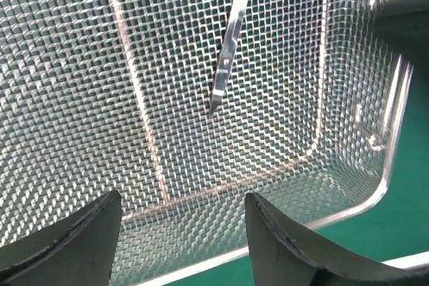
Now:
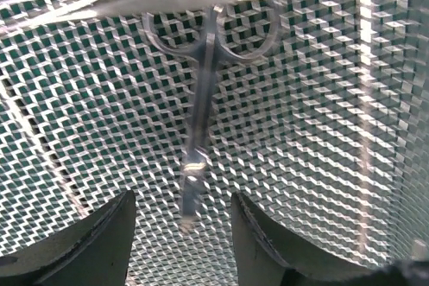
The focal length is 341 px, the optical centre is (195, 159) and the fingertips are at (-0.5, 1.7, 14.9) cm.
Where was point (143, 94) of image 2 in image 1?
out of view
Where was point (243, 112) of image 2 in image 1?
[260, 13]
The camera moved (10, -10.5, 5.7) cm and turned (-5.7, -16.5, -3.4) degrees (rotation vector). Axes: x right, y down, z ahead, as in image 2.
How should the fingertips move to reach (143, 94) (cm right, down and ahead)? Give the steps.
In image 1: out of view, so can't triangulate
Depth by eye: about 15.0 cm
Right of the camera = (x - centre x) * depth / focal length = (143 - 195) * 15.0 / 341 = -2.3 cm
Down from the camera = (y - centre y) * depth / focal length = (94 - 159) * 15.0 / 341 = -2.9 cm
From the fingertips = (right, down, depth) - fingertips = (-2.3, -2.9, 15.0) - (-0.5, 1.7, 14.9) = (-1.8, -4.6, 0.1) cm
Between the fingers? no
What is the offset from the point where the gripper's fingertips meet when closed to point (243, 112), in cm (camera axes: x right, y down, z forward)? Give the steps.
In image 1: (260, 13)
Lens distortion: small
Without the rotation = (260, 13) rotated by (5.7, 16.5, 3.4) degrees = (390, -41)
Disparity in y = -41 - 112 = -153 px
Pixels from centre = -41 - 159 = -200 px
Depth = (focal length * move down - pixels from centre * move ahead) / disparity = (341 * (-10.5) - (-200) * 5.7) / (-153) = (-3580.5 - (-1140)) / (-153) = -2440.5 / (-153) = 16.0 cm
Right of the camera = (x - centre x) * depth / focal length = (243 - 195) * 16.0 / 341 = 2.3 cm
Down from the camera = (y - centre y) * depth / focal length = (112 - 159) * 16.0 / 341 = -2.2 cm
From the fingertips = (right, down, depth) - fingertips = (2.3, -2.2, 16.0) - (-0.5, 1.7, 14.9) = (2.8, -3.9, 1.1) cm
Between the fingers? no
